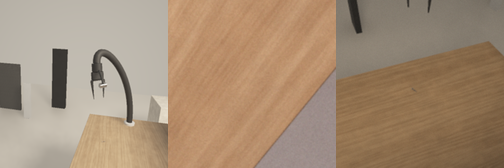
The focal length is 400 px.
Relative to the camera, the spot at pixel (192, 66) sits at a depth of 419 mm.
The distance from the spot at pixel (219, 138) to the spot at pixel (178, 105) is 58 mm.
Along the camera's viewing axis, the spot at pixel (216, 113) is 436 mm out.
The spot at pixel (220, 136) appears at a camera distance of 446 mm.
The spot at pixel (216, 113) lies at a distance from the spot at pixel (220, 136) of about 28 mm.
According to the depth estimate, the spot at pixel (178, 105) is 435 mm from the camera.
